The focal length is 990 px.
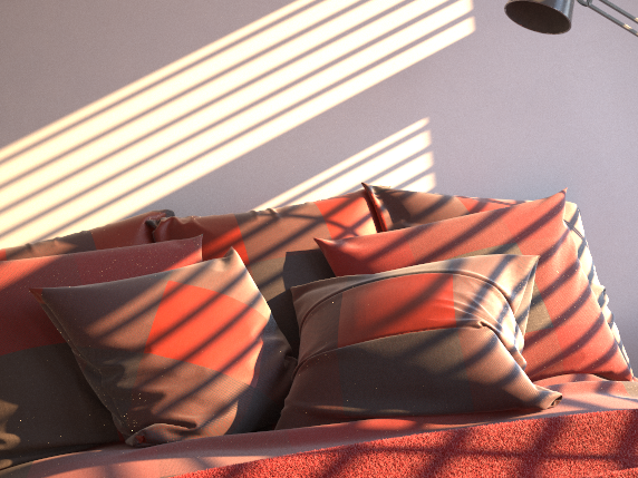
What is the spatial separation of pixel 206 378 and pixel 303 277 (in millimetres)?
587

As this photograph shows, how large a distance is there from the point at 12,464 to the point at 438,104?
70.2 inches

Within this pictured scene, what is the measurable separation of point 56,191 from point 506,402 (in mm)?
1610

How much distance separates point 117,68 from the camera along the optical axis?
3077 mm

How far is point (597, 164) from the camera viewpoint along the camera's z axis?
340 cm

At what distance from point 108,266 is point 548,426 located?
4.47ft

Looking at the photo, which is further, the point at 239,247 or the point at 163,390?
the point at 239,247

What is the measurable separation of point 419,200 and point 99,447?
4.03ft

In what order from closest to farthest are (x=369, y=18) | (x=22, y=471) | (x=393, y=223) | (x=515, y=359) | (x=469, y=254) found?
(x=22, y=471) < (x=515, y=359) < (x=469, y=254) < (x=393, y=223) < (x=369, y=18)

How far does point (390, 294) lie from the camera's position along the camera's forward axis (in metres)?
2.35

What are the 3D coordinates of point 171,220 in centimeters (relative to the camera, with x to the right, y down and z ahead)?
(-44, -6, 292)

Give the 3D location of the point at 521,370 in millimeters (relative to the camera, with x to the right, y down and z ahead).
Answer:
(446, 290, 2182)

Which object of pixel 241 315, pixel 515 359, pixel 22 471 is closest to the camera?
pixel 22 471

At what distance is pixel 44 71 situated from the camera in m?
3.03

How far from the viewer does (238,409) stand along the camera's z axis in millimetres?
2260

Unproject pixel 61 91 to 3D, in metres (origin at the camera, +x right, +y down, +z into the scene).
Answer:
(-0.80, -0.46, 3.05)

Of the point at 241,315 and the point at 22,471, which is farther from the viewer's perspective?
the point at 241,315

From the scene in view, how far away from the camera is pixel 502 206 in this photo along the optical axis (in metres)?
3.06

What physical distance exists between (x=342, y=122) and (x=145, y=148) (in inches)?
25.3

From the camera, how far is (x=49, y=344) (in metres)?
2.40

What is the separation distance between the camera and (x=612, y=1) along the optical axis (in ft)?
11.1

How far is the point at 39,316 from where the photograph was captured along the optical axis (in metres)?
2.44
